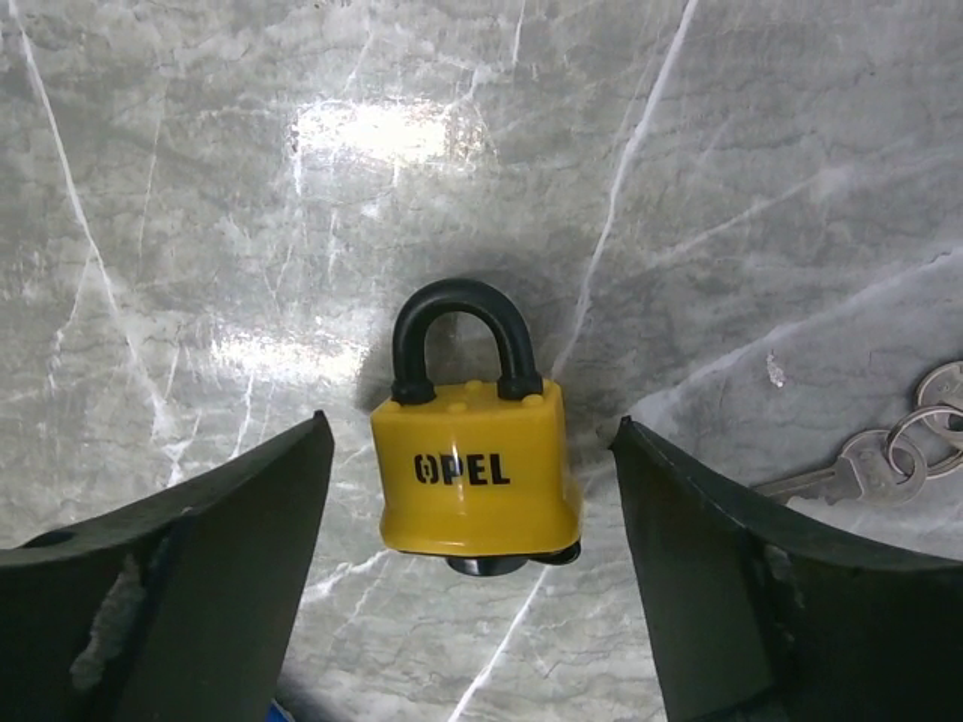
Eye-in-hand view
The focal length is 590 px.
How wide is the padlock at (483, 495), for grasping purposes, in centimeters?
About 4 centimeters.

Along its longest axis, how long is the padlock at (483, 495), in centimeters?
About 7 centimeters.

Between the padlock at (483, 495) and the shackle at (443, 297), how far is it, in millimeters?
About 46 millimeters.

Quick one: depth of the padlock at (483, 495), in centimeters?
About 13 centimeters.

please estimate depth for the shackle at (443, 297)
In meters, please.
About 0.13 meters.

